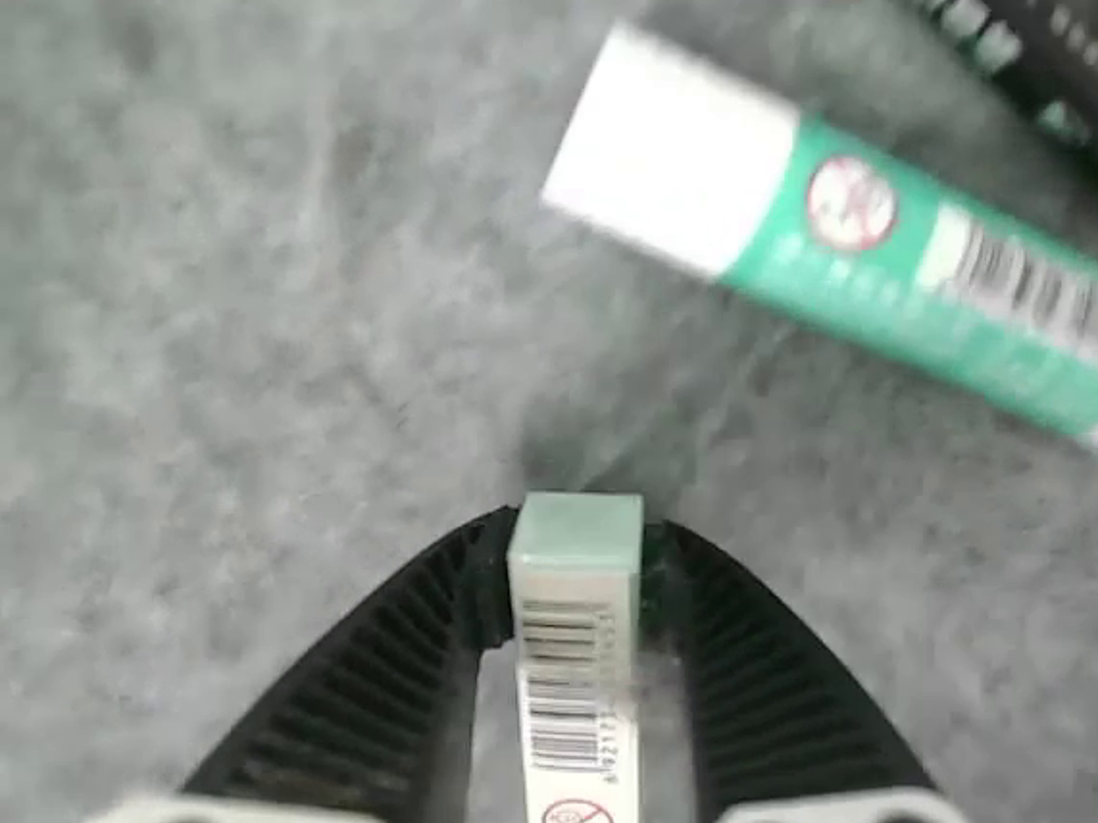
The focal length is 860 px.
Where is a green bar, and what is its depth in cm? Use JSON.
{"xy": [573, 558], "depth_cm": 10.8}
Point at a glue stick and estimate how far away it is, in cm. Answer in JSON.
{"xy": [885, 260], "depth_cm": 9.4}
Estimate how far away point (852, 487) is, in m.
0.126
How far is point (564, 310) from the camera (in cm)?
11.5
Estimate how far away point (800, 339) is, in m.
0.117
